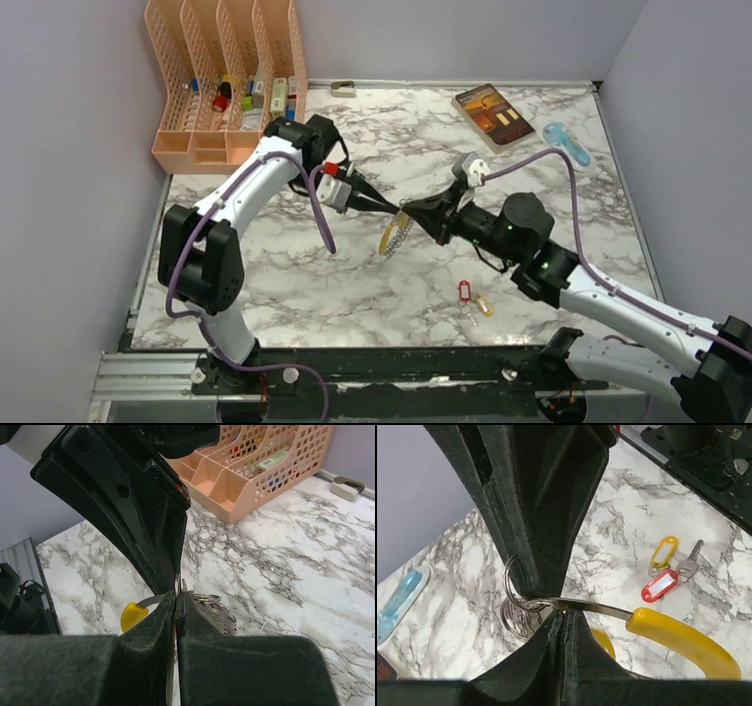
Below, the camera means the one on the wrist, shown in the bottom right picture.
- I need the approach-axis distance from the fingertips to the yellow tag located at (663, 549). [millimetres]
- Close to 224 mm.
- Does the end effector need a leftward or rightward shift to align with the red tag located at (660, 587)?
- Right.
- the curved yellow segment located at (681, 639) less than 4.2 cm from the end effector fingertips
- No
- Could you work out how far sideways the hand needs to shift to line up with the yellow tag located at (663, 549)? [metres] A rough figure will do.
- Something like 0.11 m right.
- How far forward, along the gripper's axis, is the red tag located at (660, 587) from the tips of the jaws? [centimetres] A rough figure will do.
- Roughly 17 cm.
